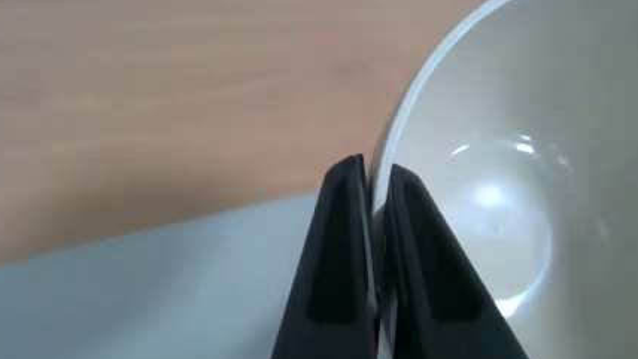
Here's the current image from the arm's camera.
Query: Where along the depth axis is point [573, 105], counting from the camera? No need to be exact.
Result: 157 mm
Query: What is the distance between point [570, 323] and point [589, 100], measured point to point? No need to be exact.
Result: 79 mm
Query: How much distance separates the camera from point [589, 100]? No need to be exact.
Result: 156 mm
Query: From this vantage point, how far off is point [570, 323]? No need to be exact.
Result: 169 mm
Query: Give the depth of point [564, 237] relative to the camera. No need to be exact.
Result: 175 mm
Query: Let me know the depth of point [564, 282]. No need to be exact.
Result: 174 mm
